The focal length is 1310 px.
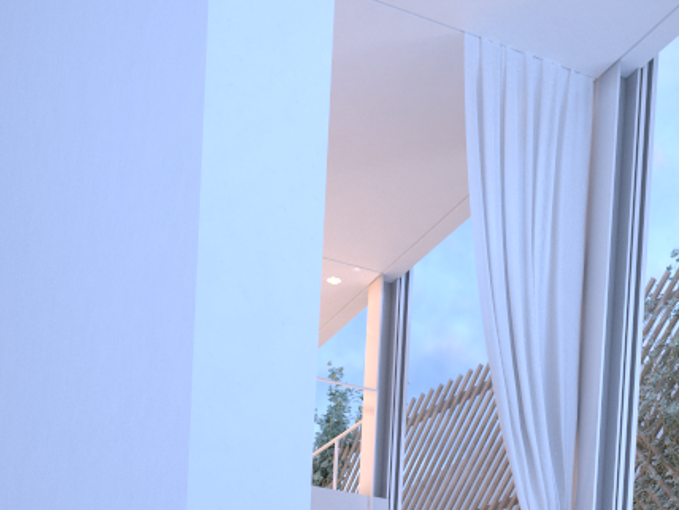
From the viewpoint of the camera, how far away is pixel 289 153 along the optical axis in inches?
87.5

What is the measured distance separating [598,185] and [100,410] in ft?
9.15

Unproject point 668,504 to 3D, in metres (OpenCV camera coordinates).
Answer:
(1.63, 1.09, 6.66)

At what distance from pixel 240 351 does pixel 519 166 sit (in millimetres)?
3011

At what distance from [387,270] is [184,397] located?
15.1 ft

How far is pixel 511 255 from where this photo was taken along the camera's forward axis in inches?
189

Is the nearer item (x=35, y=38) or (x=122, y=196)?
(x=122, y=196)

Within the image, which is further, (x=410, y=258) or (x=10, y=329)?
(x=410, y=258)

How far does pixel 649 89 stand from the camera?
5.13 metres

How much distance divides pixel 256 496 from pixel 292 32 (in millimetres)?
675

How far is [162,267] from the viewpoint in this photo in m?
2.29

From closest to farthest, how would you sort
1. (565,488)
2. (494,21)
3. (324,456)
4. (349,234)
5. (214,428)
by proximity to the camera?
(214,428) < (565,488) < (494,21) < (349,234) < (324,456)

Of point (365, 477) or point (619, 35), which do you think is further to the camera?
point (365, 477)

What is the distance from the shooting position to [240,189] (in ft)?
7.12

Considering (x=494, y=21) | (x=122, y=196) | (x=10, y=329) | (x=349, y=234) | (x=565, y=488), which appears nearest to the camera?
(x=122, y=196)

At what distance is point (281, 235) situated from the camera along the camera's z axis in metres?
2.17

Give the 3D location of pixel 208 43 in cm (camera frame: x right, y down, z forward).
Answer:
(-18, -27, 223)

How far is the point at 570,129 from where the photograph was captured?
509 cm

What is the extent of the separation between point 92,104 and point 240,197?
36.9 inches

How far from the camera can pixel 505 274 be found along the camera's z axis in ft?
15.8

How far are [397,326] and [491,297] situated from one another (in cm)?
193

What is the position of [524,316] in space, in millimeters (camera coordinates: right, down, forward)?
(616, 180, 4777)

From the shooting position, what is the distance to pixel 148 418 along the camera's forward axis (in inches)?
88.5
